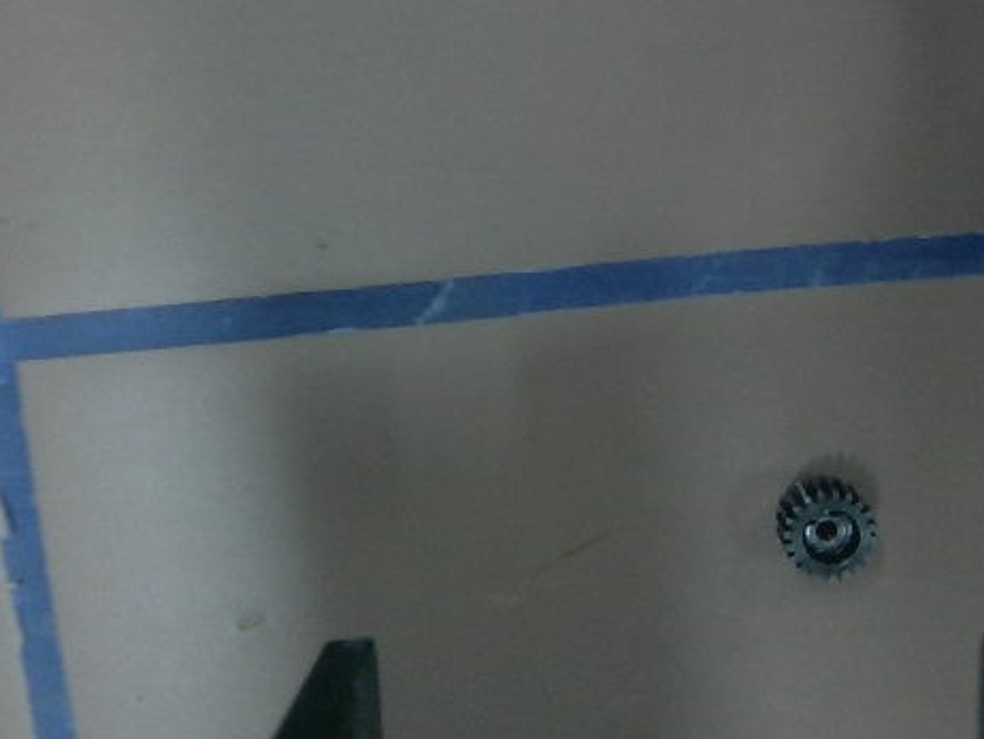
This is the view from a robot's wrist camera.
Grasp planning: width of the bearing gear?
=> 0.9 in
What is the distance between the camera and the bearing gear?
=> 9.2 in
